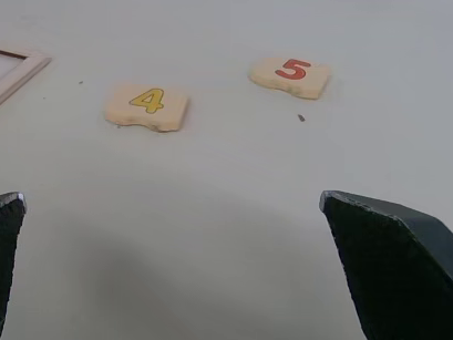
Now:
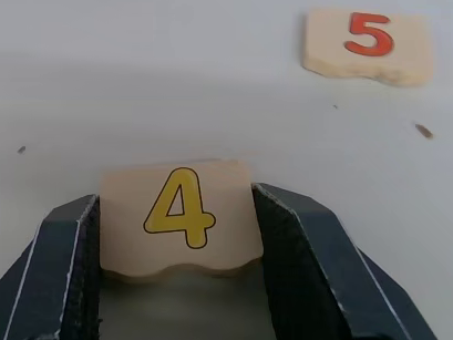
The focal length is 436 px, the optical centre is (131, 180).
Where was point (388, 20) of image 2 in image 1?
[310, 65]
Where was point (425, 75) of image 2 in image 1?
[315, 93]
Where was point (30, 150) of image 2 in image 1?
[84, 82]
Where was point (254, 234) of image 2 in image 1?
[174, 124]
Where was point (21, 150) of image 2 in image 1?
[80, 81]
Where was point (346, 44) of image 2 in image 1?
[276, 71]
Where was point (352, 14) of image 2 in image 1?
[290, 60]
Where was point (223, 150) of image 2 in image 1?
[181, 100]
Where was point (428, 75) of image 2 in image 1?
[317, 93]
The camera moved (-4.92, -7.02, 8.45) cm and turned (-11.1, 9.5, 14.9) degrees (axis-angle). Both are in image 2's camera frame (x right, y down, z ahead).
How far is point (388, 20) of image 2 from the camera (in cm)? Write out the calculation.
In image 1: (310, 65)
Lens distortion: small
Corrected for the turn = (310, 65) rotated by (11.1, -9.5, -14.9) degrees = (195, -58)
Shift in x = 195 - 388 = -193 px
Pixels from centre = 195 - 131 = 64 px
Depth = (focal length * move right - pixels from centre * move ahead) / shift = (436 * (-4.92) - 64 * 8.45) / (-193) = (-2145.12 - 540.8) / (-193) = -2685.92 / (-193) = 13.9 cm
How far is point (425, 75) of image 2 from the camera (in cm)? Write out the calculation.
In image 1: (315, 93)
Lens distortion: too large to triangulate
Depth: about 12.4 cm
